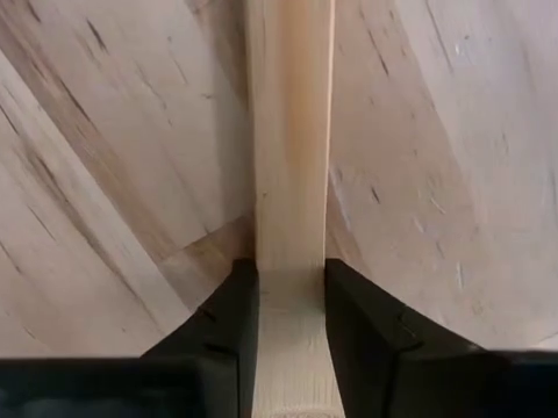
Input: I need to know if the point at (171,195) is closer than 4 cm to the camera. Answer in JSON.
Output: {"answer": false}
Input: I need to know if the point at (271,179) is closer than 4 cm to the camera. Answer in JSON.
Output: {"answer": false}
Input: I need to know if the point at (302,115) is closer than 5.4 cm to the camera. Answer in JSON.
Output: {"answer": false}
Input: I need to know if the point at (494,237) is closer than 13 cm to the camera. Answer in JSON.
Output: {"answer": true}
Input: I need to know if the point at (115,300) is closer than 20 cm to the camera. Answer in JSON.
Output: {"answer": true}
